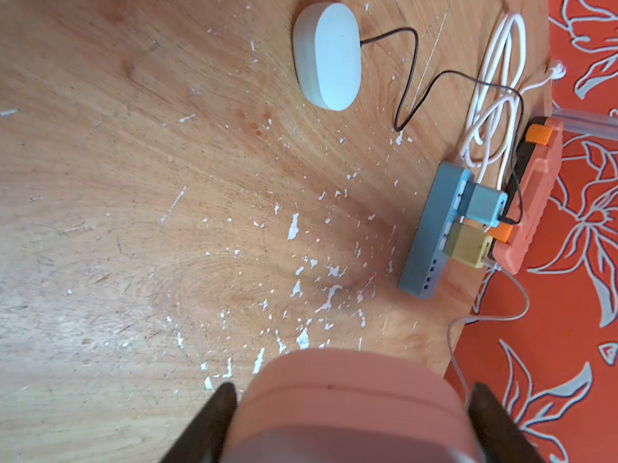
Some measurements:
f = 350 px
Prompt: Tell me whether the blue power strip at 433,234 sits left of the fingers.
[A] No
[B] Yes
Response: A

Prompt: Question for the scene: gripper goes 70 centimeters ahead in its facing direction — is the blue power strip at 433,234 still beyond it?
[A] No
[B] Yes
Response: A

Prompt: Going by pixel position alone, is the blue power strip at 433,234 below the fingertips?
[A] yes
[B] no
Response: B

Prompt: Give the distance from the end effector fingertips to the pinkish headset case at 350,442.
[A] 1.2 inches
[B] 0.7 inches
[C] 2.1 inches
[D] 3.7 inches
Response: A

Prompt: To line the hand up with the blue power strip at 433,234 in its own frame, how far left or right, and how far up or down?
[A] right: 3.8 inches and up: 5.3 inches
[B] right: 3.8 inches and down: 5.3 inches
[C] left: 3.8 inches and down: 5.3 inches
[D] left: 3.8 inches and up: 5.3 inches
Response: B

